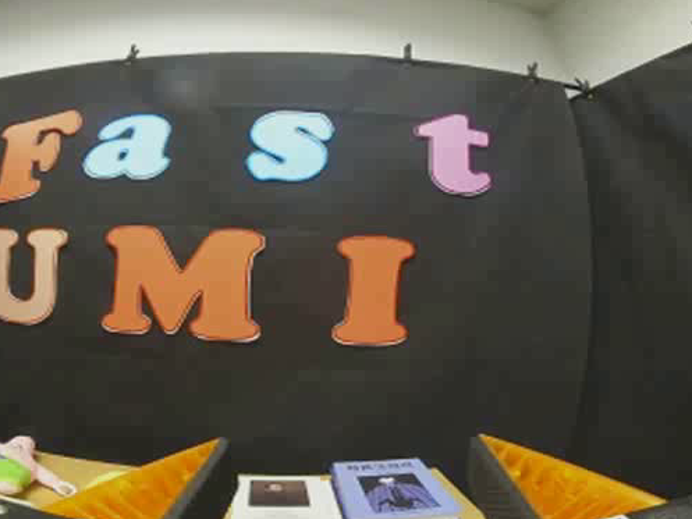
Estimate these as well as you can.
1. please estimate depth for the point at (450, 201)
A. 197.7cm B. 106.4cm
B
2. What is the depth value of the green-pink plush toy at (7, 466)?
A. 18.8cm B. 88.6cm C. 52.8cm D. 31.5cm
C
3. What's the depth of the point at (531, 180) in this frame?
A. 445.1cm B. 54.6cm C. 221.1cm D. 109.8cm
D
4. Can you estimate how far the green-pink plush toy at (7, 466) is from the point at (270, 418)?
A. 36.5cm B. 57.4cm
B
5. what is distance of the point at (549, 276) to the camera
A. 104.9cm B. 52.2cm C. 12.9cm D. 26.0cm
A
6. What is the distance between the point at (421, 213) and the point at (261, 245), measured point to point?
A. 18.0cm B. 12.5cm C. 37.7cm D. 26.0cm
C
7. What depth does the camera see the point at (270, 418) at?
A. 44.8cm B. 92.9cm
B
